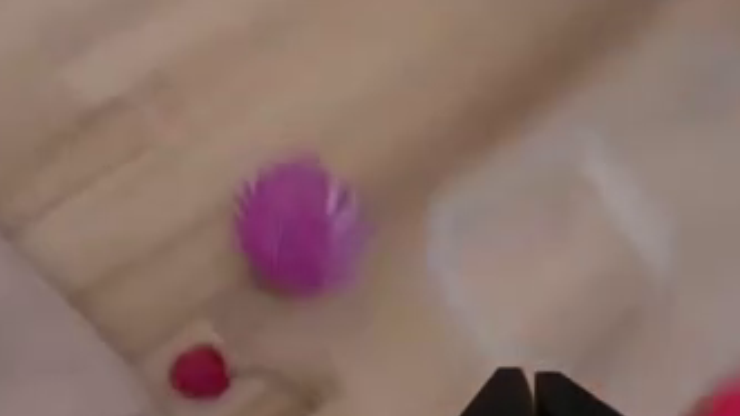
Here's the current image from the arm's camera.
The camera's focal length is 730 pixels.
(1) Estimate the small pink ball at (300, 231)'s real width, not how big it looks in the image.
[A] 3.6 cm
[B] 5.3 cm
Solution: [B] 5.3 cm
